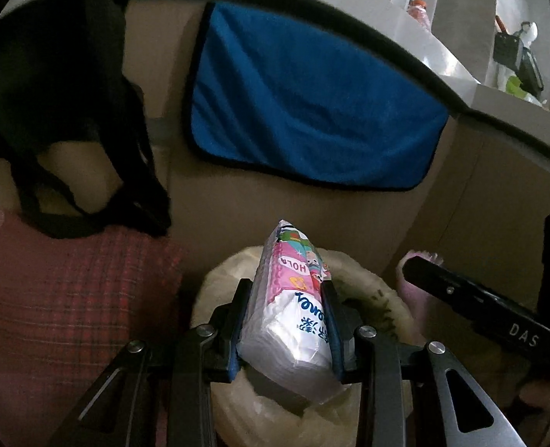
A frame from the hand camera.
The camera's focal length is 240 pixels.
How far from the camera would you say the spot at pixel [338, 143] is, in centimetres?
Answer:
Approx. 25.8 centimeters
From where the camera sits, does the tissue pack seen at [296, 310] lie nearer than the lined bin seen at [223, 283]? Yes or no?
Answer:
Yes
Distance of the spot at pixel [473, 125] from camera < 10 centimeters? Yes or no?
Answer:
No
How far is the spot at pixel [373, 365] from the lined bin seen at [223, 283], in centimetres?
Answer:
Approx. 17.6 centimeters
